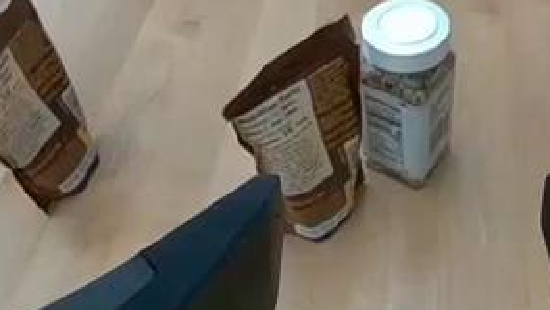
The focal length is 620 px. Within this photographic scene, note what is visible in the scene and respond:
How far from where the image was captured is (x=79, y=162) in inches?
16.02

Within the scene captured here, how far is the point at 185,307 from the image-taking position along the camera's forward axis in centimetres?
6.6

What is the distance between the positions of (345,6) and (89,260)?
259 millimetres

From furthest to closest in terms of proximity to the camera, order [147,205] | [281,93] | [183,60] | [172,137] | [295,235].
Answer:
[183,60] → [172,137] → [147,205] → [295,235] → [281,93]

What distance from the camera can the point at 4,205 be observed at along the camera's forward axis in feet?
1.362

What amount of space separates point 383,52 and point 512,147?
13.0 centimetres

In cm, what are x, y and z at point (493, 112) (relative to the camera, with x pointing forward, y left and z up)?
(39.0, -14.2, 2.7)

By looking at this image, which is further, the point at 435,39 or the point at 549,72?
the point at 549,72

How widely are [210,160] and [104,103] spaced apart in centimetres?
10.3

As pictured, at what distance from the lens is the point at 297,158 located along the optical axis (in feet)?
1.022

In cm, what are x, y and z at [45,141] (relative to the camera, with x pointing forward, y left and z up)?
(38.1, 13.2, 0.9)

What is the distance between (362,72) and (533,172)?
0.127 metres

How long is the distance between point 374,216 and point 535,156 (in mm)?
106

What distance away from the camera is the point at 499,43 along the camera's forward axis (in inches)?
16.85

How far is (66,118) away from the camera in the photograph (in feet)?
1.291

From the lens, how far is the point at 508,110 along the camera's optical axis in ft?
1.277

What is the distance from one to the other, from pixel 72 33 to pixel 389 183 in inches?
11.59

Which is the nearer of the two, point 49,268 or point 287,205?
point 287,205

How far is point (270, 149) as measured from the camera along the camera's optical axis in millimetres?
300

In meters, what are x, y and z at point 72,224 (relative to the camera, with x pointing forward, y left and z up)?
(0.396, 0.120, -0.040)

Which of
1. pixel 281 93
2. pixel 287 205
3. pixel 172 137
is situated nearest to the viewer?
pixel 281 93

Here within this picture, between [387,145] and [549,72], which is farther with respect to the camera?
[549,72]

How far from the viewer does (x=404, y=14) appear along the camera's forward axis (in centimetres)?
30.6
